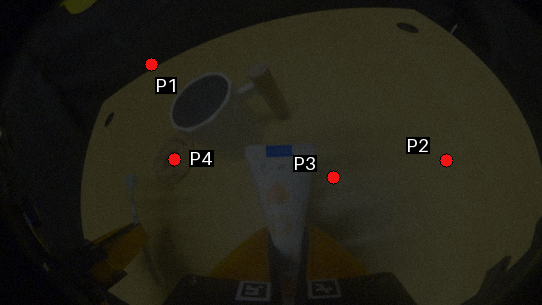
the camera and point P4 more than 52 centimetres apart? no
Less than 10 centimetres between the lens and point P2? no
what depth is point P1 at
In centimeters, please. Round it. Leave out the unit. 56
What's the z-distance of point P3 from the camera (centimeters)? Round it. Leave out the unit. 21
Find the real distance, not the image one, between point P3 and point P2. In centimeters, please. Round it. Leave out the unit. 15
